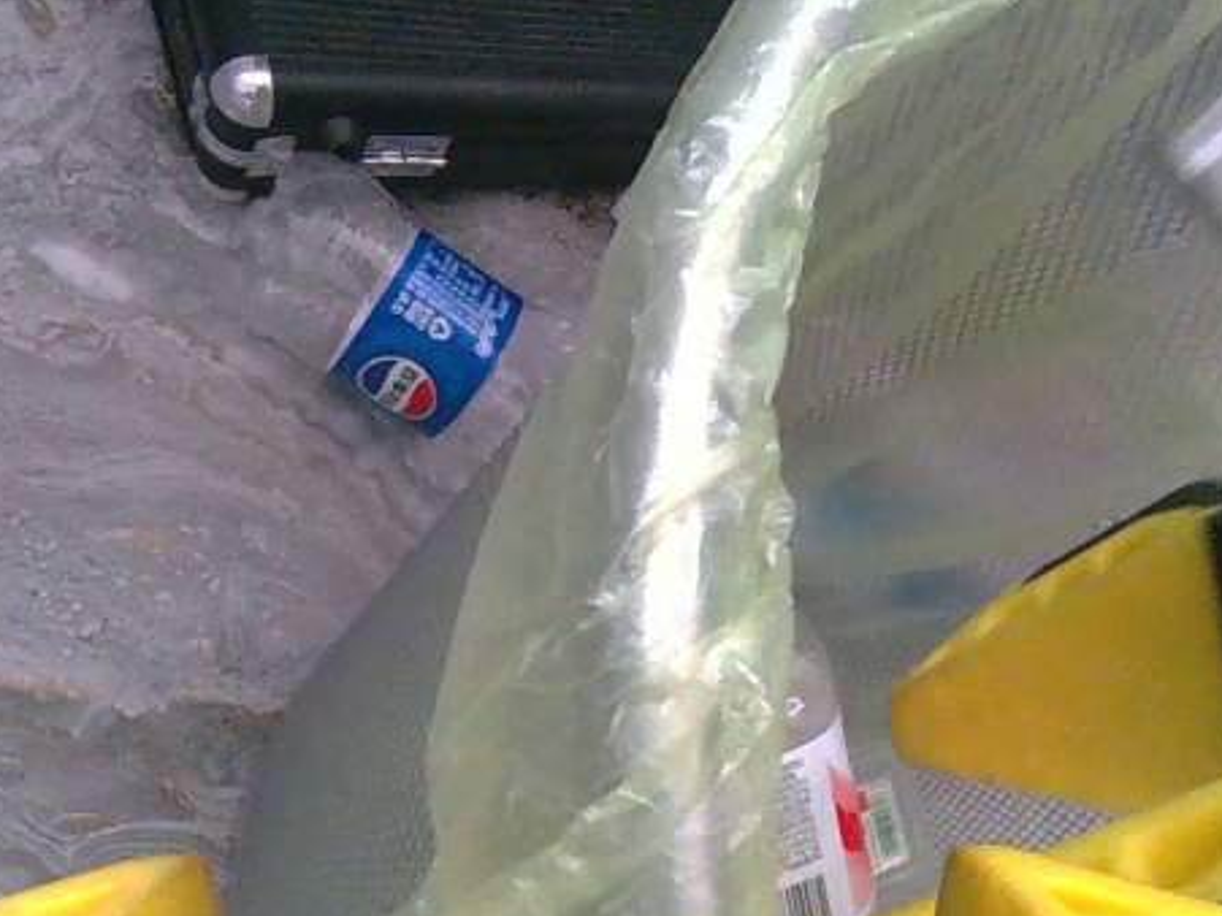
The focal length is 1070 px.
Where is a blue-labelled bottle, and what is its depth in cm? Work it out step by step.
Pixel: (405, 329)
Opposite edges: (339, 381), (439, 243)
Apparent size = √((439 - 339)² + (381 - 243)²) = 170 px
True size ≈ 5.5 cm
Depth = focal length · true size / apparent size = 1070 · 5.5 / 170 = 34.6 cm
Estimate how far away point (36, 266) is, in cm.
33.8
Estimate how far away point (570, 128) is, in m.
0.388
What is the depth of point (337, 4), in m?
0.344
